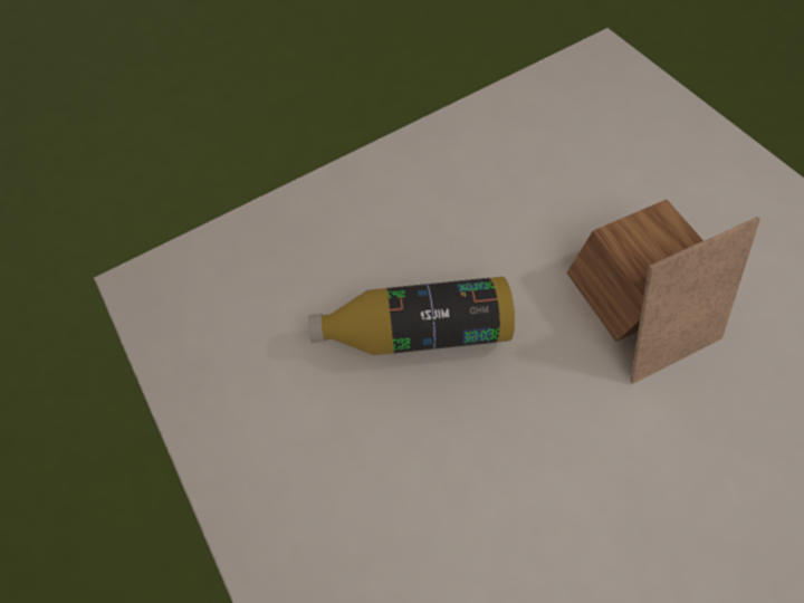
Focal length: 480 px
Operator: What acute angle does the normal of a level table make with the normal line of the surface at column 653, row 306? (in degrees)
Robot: 64 deg
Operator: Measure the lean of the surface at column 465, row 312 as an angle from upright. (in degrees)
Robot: 67 deg
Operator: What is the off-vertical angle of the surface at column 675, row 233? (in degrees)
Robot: 90 deg
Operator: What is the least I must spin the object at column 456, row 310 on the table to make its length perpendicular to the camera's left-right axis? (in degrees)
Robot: 84 deg
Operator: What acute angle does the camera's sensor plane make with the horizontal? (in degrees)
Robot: 26 deg
